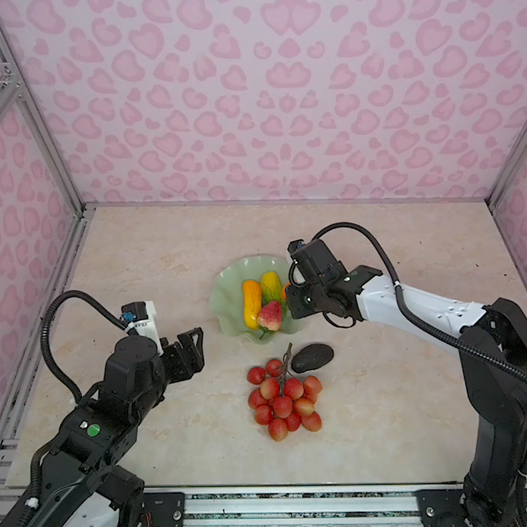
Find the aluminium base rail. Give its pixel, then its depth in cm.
(236, 520), 75.8 cm
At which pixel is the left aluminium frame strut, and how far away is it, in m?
(4, 88), 0.909 m
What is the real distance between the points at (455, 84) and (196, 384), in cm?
88.1
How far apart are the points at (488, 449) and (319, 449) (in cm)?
32.6
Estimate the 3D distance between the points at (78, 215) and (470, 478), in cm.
112.4
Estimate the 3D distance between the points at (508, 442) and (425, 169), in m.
0.80
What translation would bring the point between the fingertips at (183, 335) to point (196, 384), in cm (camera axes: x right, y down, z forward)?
0.6, 12.4, 11.0
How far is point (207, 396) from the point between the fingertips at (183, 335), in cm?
17.4
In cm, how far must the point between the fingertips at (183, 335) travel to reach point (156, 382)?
18.5
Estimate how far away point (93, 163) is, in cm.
116.6
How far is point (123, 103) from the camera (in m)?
1.03
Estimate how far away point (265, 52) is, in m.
0.95
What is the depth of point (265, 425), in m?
0.82
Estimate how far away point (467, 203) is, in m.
1.25
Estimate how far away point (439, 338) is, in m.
0.47
